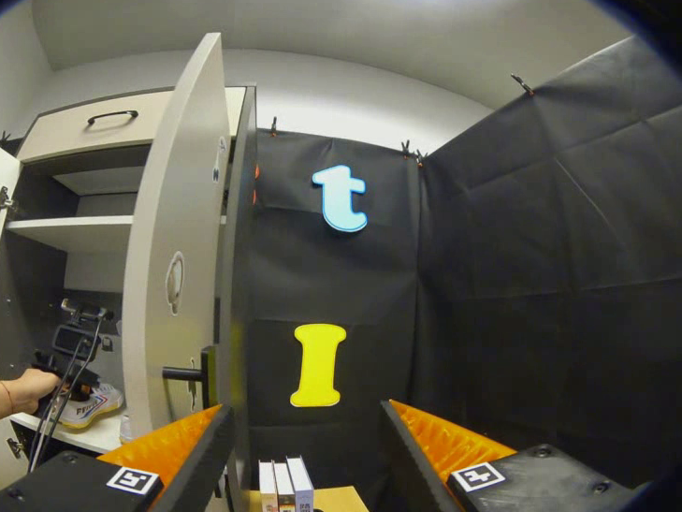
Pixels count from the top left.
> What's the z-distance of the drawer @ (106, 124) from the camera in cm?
39.3
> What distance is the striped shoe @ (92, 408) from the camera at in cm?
35.9
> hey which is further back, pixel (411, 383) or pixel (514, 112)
pixel (411, 383)
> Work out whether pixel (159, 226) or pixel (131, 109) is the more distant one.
pixel (131, 109)
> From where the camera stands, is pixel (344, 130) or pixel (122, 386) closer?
pixel (122, 386)
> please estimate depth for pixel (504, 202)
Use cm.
77.9
